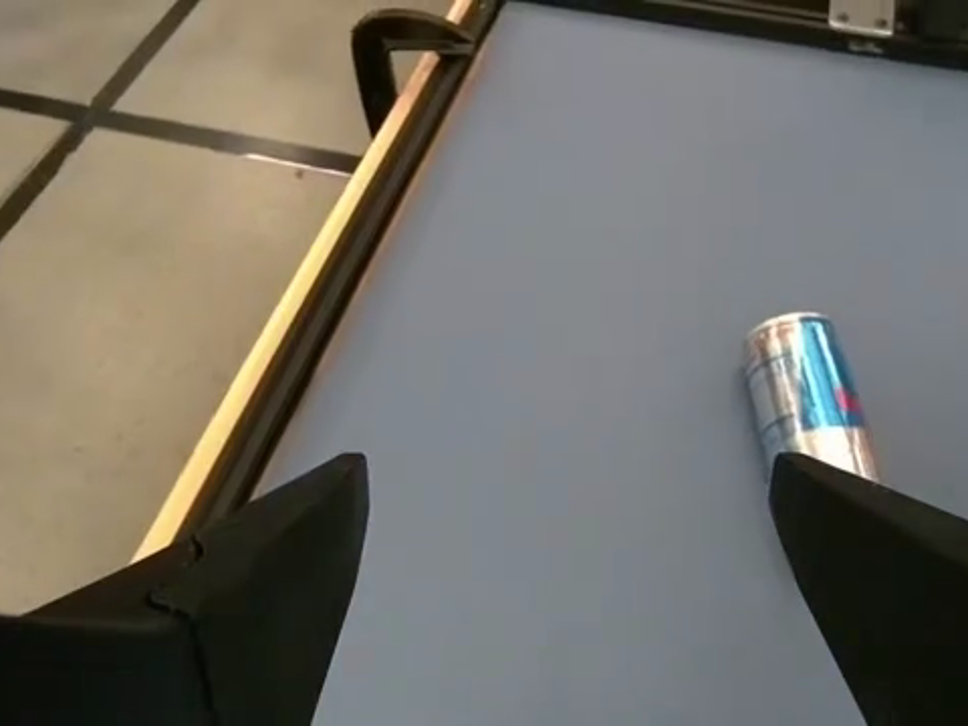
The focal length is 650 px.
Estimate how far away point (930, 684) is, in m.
0.07
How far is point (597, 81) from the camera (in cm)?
52.5
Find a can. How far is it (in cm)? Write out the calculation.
Pixel: (801, 390)
Edges: (756, 415), (855, 390)
Apparent span = √((855 - 756)² + (415 - 390)²) = 102 px
True span ≈ 5.1 cm
Distance = focal length · true span / apparent span = 650 · 5.1 / 102 = 32.5 cm
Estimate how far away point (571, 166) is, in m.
0.48
